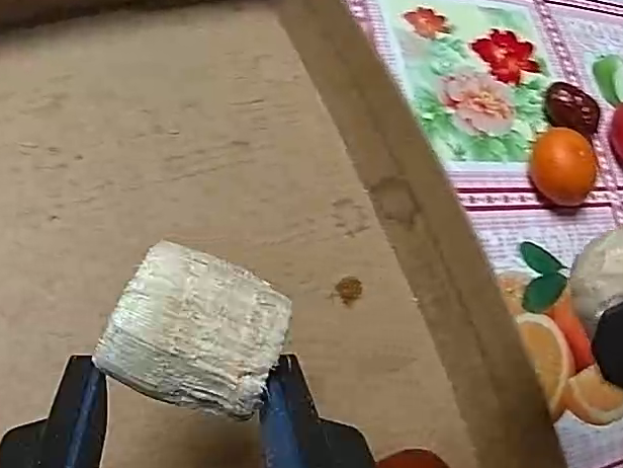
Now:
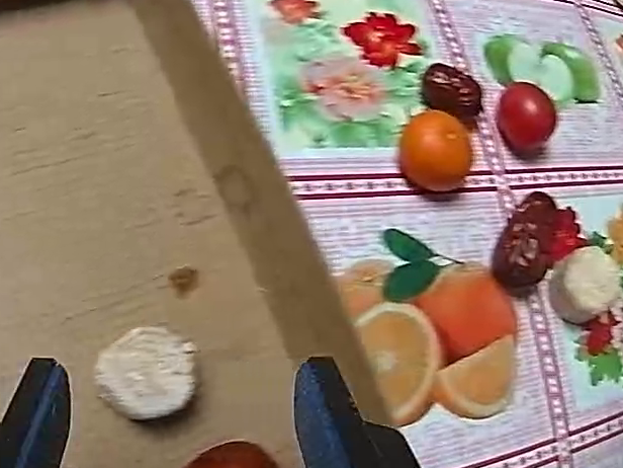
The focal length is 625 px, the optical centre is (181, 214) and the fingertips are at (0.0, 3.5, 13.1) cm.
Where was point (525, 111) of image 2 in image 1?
out of view
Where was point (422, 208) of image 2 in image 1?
[550, 222]
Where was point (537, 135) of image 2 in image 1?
out of view
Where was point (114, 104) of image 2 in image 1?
[266, 111]
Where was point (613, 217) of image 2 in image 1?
out of view
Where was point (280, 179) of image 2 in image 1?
[449, 192]
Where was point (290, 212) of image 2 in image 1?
[461, 224]
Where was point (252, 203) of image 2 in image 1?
[416, 214]
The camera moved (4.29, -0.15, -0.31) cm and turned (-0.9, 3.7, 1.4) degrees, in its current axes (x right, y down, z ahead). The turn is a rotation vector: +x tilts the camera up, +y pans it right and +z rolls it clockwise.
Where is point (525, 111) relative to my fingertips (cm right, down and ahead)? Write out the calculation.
In image 1: out of view, so can't triangulate
Depth by eye ≈ 25.5 cm
Right of the camera ≈ 15.9 cm
Down from the camera ≈ -4.7 cm
Offset = (right, down, depth) - fingertips = (15.9, -4.7, 25.5) - (0.0, 3.5, 13.1) = (15.9, -8.2, 12.4) cm
Would closing now pinch that exact spot? no
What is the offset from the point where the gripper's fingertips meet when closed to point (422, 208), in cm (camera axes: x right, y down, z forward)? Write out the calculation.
In image 1: (550, 222)
Lens distortion: too large to triangulate
Depth by eye ≈ 25.1 cm
Right of the camera ≈ 10.2 cm
Down from the camera ≈ -0.2 cm
Offset = (right, down, depth) - fingertips = (10.2, -0.2, 25.1) - (0.0, 3.5, 13.1) = (10.2, -3.7, 12.0) cm
Would closing now pinch that exact spot? no
